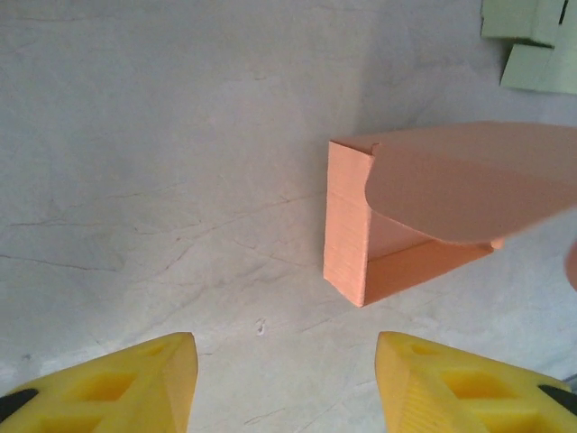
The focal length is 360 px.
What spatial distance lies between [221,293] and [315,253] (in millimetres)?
73

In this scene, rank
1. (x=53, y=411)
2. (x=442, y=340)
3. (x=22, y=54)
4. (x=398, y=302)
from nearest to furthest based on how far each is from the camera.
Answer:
(x=53, y=411) → (x=22, y=54) → (x=398, y=302) → (x=442, y=340)

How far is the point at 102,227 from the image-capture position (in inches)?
7.62

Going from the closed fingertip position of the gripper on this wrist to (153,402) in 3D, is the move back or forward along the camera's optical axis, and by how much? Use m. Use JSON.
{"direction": "back", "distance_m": 0.028}

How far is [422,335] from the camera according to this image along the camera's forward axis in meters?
0.328

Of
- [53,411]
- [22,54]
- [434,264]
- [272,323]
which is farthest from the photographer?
[434,264]

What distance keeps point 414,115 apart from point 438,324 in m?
0.196

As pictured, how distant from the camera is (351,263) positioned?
225 millimetres

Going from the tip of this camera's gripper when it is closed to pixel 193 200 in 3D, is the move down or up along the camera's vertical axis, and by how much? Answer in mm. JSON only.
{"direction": "up", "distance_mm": 45}

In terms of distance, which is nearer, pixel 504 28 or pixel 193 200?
pixel 193 200

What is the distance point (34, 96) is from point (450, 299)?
1.162 feet

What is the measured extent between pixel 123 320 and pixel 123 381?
5.99 inches

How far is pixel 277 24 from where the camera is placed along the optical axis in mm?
218

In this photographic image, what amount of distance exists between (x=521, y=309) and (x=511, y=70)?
258 millimetres

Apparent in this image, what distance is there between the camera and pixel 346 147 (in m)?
0.209

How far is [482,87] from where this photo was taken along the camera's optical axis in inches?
12.20

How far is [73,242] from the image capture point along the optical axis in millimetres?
188

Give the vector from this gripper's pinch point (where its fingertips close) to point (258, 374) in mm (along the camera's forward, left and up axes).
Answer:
(162, 19, -78)

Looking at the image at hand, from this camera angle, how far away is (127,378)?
70 mm

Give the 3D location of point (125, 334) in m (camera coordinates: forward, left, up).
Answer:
(0.208, 0.093, -0.069)

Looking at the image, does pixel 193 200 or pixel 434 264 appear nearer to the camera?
pixel 193 200

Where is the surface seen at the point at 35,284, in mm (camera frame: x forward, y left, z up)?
(184, 130, -35)

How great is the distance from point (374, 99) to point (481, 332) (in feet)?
0.901

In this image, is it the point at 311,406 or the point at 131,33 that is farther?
the point at 311,406

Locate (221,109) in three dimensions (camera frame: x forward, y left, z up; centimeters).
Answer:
(21.2, 3.7, 6.5)

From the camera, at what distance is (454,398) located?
0.060 m

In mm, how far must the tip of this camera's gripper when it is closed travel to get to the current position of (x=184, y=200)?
140
